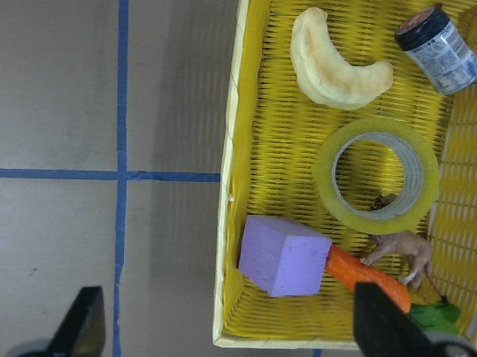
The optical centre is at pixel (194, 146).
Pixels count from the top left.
Provide the 3D position vector of the tape in the camera's frame, axes x forward, y right, z up, in cm.

(38.0, 20.0, -0.1)

